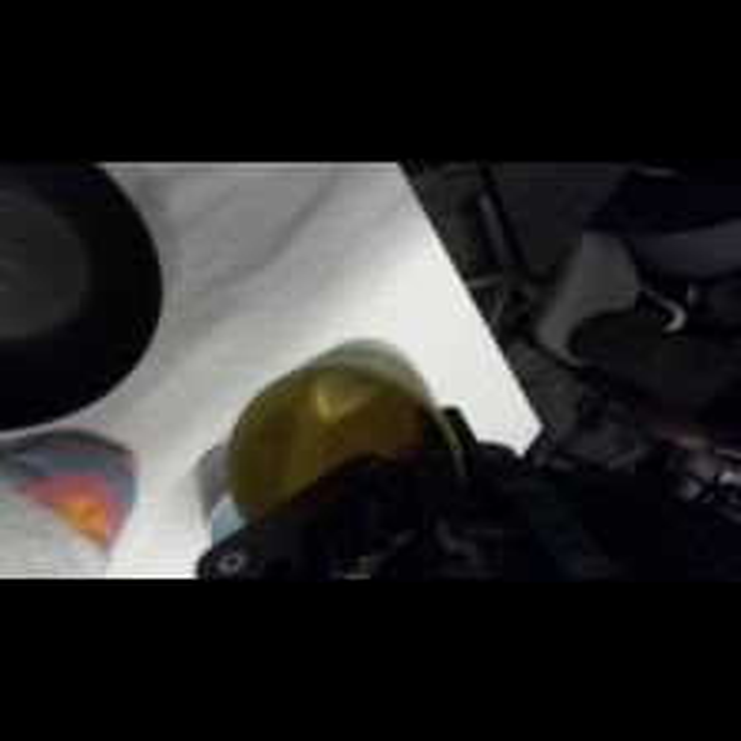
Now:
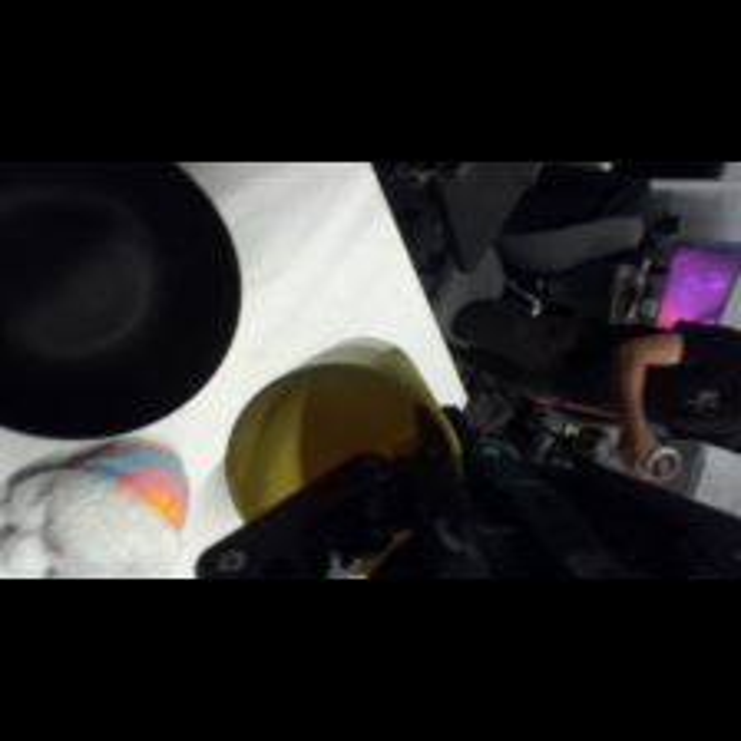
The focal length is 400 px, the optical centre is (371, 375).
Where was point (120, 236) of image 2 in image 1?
[44, 227]
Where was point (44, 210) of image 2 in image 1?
out of view
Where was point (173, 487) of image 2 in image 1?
[100, 496]
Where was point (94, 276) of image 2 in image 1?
[15, 268]
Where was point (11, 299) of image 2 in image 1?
out of view
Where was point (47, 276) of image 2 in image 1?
out of view
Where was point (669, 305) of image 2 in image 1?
out of view
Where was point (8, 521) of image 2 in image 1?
out of view
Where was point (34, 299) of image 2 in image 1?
out of view
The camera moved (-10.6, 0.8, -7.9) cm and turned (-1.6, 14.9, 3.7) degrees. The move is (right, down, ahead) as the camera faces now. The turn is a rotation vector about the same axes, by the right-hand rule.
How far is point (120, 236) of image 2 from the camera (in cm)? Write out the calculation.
Same point in image 1: (44, 227)
Lens distortion: small
Corrected for the turn = (44, 227) rotated by (1.6, -14.9, -3.7) degrees = (-204, 196)
Disparity in x = -204 - 120 = -324 px
Pixels from centre = -204 - 371 = -575 px
Depth = (focal length * move right - pixels from centre * move ahead) / disparity = (400 * (-10.6) - (-575) * (-7.9)) / (-324) = (-4240 - 4542.5) / (-324) = -8782.5 / (-324) = 27.1 cm
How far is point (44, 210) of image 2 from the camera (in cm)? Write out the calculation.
Same point in image 1: out of view, so can't triangulate
Depth by eye ≈ 23.8 cm
